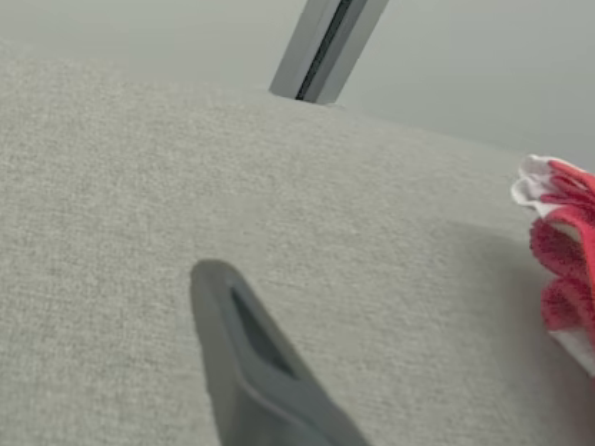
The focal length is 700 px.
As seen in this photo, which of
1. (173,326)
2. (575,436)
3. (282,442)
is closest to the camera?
(282,442)

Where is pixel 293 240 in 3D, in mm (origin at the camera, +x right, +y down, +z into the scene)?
(-1, 5, 249)

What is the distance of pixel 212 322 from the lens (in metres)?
0.09

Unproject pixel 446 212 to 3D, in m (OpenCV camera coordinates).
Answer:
(0.058, -0.005, 0.315)

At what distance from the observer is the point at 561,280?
25.5cm

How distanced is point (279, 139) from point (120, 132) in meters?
0.08

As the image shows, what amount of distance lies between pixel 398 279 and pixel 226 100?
5.70 inches

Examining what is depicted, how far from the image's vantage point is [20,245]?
0.19m

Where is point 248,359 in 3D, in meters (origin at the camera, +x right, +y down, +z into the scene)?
(-0.005, 0.016, 0.084)

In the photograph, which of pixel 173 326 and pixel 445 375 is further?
pixel 445 375

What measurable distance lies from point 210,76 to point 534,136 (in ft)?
1.09

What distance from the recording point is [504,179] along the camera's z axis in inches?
14.80

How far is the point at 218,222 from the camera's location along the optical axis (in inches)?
9.50

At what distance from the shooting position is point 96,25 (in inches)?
23.92

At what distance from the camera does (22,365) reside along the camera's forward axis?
16.0 centimetres

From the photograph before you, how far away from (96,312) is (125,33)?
48.8cm

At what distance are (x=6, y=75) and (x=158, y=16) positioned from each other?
0.35 metres

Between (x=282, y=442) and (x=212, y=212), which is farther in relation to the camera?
(x=212, y=212)

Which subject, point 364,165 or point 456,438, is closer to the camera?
point 456,438

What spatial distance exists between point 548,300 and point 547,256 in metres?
0.02

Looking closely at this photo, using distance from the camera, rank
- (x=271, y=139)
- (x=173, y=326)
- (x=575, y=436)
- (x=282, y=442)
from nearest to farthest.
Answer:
(x=282, y=442) < (x=173, y=326) < (x=575, y=436) < (x=271, y=139)

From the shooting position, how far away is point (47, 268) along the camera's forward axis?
190mm

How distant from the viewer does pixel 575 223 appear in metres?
0.25
